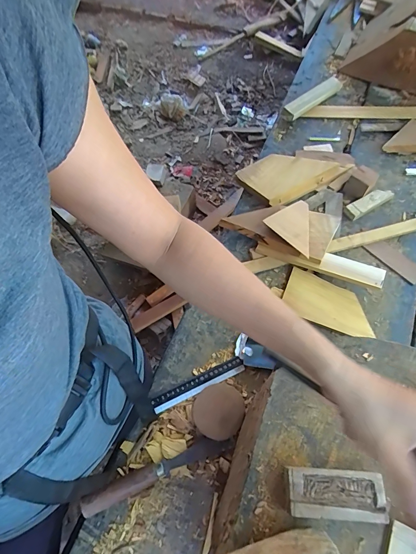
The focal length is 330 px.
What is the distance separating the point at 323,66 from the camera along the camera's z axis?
1.039 m

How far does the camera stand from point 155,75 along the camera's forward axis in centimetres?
203.4

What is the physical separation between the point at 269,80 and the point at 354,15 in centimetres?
91.5

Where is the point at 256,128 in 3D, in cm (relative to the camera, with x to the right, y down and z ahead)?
(25.0, -76.7, 171.5)

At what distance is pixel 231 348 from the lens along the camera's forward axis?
2.188ft

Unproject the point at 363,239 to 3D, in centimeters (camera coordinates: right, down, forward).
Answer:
(35.0, -8.4, 75.1)

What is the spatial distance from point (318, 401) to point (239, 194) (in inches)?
48.92

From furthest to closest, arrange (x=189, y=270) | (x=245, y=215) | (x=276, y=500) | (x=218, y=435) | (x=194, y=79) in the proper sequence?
(x=194, y=79)
(x=245, y=215)
(x=218, y=435)
(x=276, y=500)
(x=189, y=270)

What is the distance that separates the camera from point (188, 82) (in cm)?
192.7

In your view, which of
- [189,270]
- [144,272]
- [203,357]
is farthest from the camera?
[144,272]

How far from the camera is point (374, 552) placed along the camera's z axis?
0.368 metres

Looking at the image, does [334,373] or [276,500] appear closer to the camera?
[334,373]

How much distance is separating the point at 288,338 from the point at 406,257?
572 millimetres

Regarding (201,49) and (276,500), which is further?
(201,49)

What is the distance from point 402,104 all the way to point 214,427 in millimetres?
971

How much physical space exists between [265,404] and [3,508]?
0.311 m

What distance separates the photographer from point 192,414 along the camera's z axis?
607 mm

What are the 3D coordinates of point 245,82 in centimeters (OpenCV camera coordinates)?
(21.9, -113.8, 194.3)

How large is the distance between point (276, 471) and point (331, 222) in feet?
1.688

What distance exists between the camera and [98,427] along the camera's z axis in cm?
36.4

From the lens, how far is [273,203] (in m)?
0.803

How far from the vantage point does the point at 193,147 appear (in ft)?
5.681
